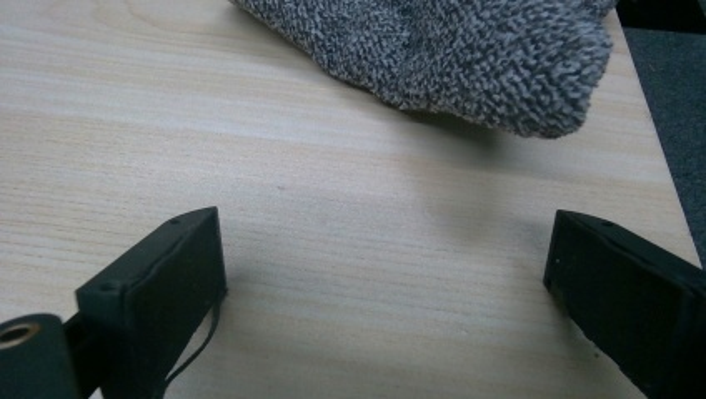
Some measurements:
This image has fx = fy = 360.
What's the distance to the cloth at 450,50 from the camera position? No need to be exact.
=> 4 inches
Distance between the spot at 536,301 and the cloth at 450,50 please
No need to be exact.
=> 3 inches
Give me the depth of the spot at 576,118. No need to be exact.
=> 3 inches
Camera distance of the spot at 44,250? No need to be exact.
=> 4 inches
